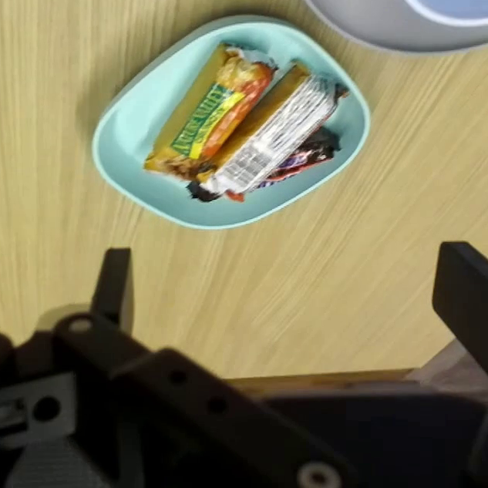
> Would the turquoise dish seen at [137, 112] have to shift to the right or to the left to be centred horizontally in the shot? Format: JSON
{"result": "right"}
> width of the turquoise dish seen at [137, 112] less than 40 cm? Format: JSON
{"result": true}
